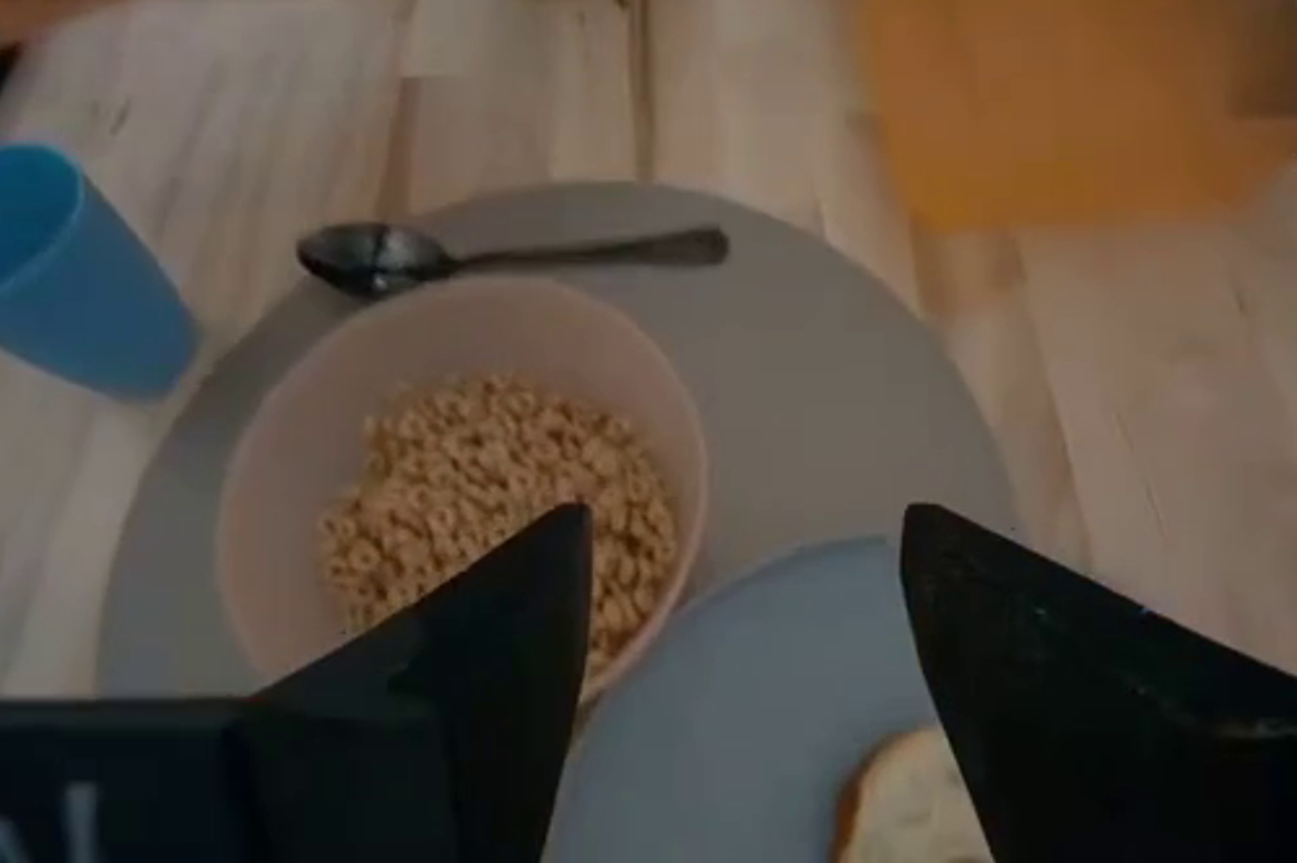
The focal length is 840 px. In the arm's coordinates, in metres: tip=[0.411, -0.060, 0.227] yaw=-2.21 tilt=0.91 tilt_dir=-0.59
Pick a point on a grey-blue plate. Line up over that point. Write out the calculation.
Grey-blue plate: pixel (773, 684)
Going straight down, the gripper lands at: (754, 794)
Gap right in the picture ~ 0.008 m
Gap up in the picture ~ 0.037 m
Picture right, in the arm's axes = (cos(yaw), sin(yaw)) = (cos(-2.21), sin(-2.21)) = (-0.597, -0.803)
Picture up, in the arm's axes = (-sin(yaw), cos(yaw)) = (0.803, -0.597)
Move = gap right * picture right + gap up * picture up = 0.008 * (-0.597, -0.803) + 0.037 * (0.803, -0.597) = (0.025, -0.029) m
Target = tip + move = (0.411, -0.060) + (0.025, -0.029) = (0.436, -0.089) m
Distance to move = sqrt(0.025**2 + (-0.029)**2) = 0.038 m
Already lined up (within 0.02 m)? 0.038 >= 0.02, so no
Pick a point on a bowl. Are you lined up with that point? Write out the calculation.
Bowl: pixel (466, 326)
Going straight down, the gripper lands at: (754, 794)
Gap right in the picture ~ -0.110 m
Gap up in the picture ~ 0.166 m
Picture right, in the arm's axes = (cos(yaw), sin(yaw)) = (cos(-2.21), sin(-2.21)) = (-0.597, -0.803)
Picture up, in the arm's axes = (-sin(yaw), cos(yaw)) = (0.803, -0.597)
Move = gap right * picture right + gap up * picture up = -0.110 * (-0.597, -0.803) + 0.166 * (0.803, -0.597) = (0.199, -0.011) m
Target = tip + move = (0.411, -0.060) + (0.199, -0.011) = (0.610, -0.071) m
Distance to move = sqrt(0.199**2 + (-0.011)**2) = 0.199 m
Lined up (within 0.02 m)? 0.199 >= 0.02, so no
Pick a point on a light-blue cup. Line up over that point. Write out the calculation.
Light-blue cup: pixel (6, 248)
Going straight down, the gripper lands at: (754, 794)
Gap right in the picture ~ -0.308 m
Gap up in the picture ~ 0.202 m
Picture right, in the arm's axes = (cos(yaw), sin(yaw)) = (cos(-2.21), sin(-2.21)) = (-0.597, -0.803)
Picture up, in the arm's axes = (-sin(yaw), cos(yaw)) = (0.803, -0.597)
Move = gap right * picture right + gap up * picture up = -0.308 * (-0.597, -0.803) + 0.202 * (0.803, -0.597) = (0.346, 0.127) m
Target = tip + move = (0.411, -0.060) + (0.346, 0.127) = (0.757, 0.067) m
Distance to move = sqrt(0.346**2 + 0.127**2) = 0.369 m
Already lined up (within 0.02 m)? 0.369 >= 0.02, so no
